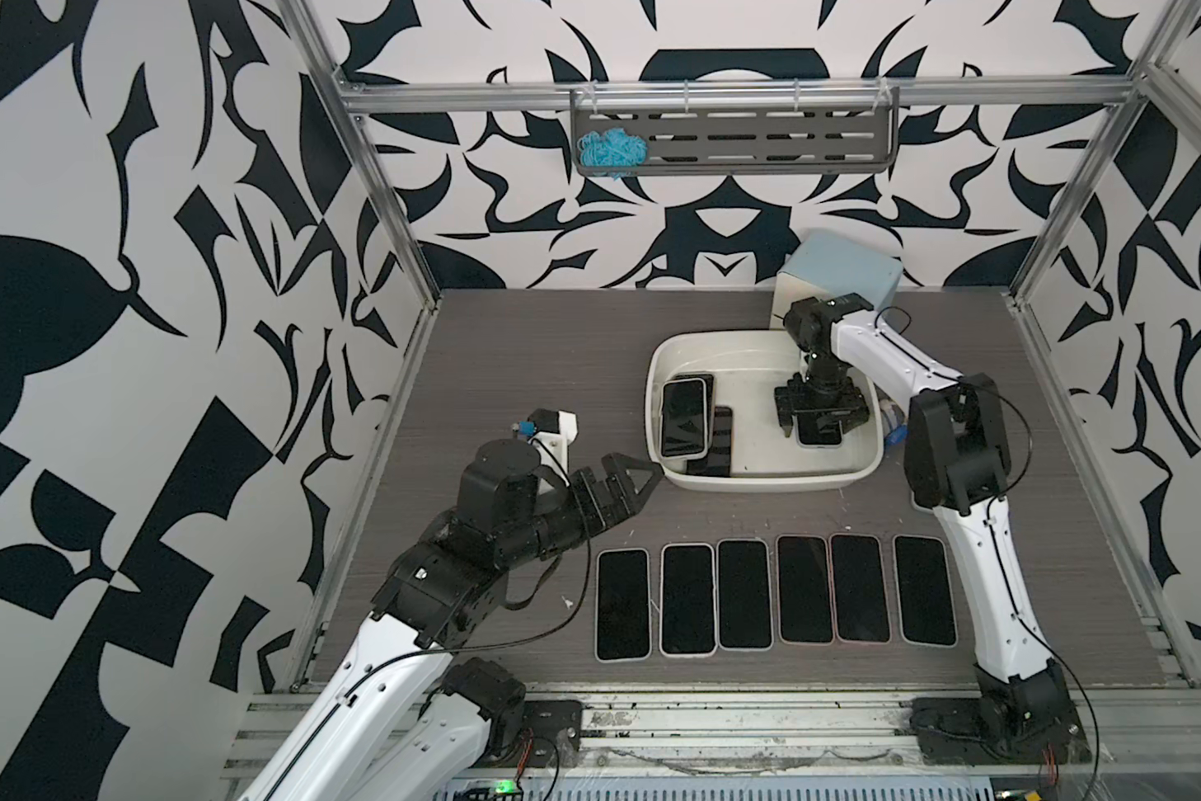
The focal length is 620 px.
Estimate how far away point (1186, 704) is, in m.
0.786
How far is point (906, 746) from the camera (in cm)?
74.6
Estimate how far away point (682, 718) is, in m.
0.770
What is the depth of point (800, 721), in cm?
76.6
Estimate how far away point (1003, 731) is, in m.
0.665
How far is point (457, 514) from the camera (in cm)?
53.8
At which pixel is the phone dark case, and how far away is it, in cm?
(806, 614), 83.5 cm
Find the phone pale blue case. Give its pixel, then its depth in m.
(623, 577), 0.868 m
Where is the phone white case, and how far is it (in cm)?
(687, 570), 87.7 cm
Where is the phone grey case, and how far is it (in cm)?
(743, 619), 82.4 cm
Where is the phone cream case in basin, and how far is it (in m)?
(684, 402), 1.061 m
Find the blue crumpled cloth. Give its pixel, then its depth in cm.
(614, 149), 92.3 cm
